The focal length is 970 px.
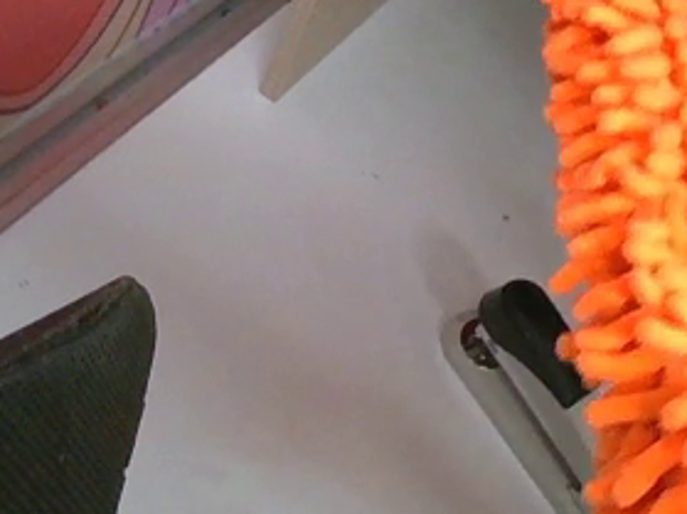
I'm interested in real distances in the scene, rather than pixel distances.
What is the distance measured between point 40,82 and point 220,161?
0.104m

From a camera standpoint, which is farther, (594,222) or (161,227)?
(161,227)

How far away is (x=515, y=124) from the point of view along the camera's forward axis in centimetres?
59.3

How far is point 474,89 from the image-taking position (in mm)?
596

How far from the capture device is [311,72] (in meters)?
0.562

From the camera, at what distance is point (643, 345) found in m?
0.241

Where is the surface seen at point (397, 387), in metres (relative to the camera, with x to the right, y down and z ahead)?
(0.027, 0.063, 0.477)

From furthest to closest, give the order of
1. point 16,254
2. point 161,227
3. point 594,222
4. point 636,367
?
point 161,227 > point 16,254 > point 594,222 > point 636,367

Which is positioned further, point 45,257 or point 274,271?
point 274,271

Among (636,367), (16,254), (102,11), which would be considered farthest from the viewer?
(102,11)

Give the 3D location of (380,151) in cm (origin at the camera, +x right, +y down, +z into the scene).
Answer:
(2.2, -6.0, 54.9)

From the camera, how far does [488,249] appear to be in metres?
0.537

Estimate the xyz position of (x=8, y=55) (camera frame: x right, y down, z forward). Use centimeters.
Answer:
(-16.1, -9.8, 48.3)

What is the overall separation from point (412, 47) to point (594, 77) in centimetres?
32.2

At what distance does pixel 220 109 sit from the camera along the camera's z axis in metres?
0.530

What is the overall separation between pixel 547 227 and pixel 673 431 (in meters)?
0.337

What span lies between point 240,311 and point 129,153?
10.0 centimetres

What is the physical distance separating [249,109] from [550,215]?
0.604 feet

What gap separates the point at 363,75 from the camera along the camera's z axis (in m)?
0.574

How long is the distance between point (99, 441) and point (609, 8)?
223 millimetres

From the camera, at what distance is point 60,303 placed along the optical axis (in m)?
0.449

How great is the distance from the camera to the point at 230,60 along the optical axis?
0.548 metres

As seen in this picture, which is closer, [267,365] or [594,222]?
[594,222]
